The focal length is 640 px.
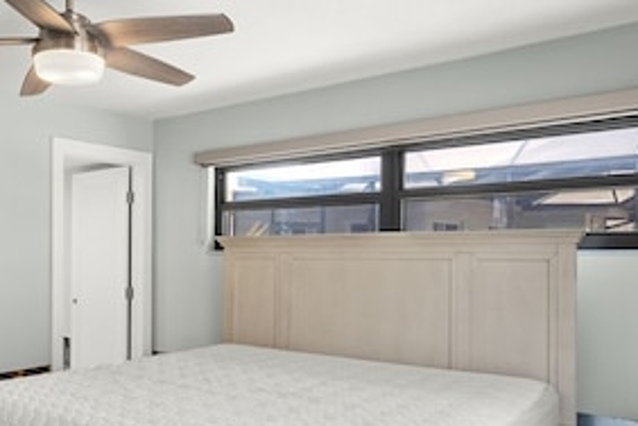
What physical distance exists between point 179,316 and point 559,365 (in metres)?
2.64

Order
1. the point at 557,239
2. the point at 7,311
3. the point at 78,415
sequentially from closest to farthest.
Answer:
1. the point at 78,415
2. the point at 557,239
3. the point at 7,311

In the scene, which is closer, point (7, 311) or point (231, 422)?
point (231, 422)

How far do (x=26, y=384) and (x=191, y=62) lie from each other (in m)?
1.97

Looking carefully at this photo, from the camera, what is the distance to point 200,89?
4.15 meters

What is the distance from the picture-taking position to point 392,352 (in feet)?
11.5

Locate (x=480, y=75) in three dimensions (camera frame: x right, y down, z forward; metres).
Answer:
(0.80, -0.70, 3.71)

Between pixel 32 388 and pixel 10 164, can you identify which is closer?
pixel 32 388

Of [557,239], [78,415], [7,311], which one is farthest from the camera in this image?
[7,311]

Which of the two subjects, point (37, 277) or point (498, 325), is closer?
point (498, 325)

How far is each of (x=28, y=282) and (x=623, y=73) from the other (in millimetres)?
3469

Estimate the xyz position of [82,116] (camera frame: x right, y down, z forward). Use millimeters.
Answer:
(-1684, -687, 4405)

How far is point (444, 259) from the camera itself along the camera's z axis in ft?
11.2

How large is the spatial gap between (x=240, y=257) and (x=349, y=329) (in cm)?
87

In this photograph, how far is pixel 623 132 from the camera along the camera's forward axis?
11.4 feet

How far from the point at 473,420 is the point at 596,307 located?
1.36 m

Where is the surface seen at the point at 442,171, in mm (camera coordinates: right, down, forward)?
(656, -222, 3933)

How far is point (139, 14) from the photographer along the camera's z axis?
9.06ft

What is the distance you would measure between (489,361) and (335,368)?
72 cm

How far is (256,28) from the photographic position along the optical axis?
3.10 m

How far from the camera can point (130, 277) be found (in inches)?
190

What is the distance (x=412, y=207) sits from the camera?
4.01m

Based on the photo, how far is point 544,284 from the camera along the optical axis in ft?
10.5
